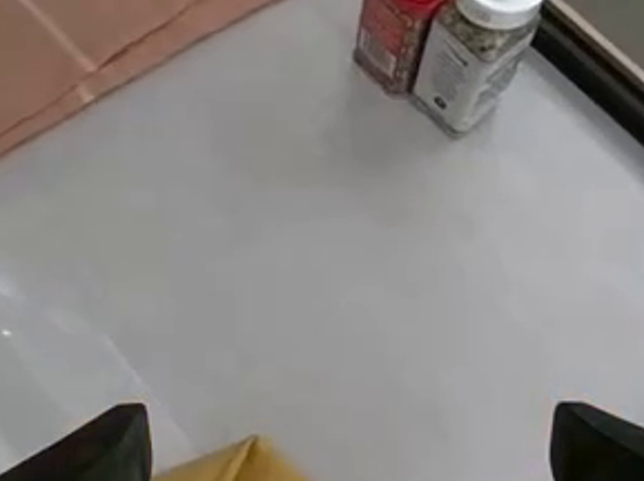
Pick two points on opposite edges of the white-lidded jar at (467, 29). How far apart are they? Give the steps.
Actual size ~ 5.0 cm
Opposite edges: (436, 16), (522, 54)
Apparent size = sqrt((522 - 436)**2 + (54 - 16)**2) = 94 px
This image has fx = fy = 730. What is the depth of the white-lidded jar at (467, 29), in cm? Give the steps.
Depth = focal length * actual size / apparent size = 730 * 5.0 / 94 = 38.8 cm
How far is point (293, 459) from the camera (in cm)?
38.4
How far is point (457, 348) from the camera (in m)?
0.405
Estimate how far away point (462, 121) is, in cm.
42.8
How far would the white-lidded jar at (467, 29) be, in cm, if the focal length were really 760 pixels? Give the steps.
Depth = focal length * actual size / apparent size = 760 * 5.0 / 94 = 40.4 cm
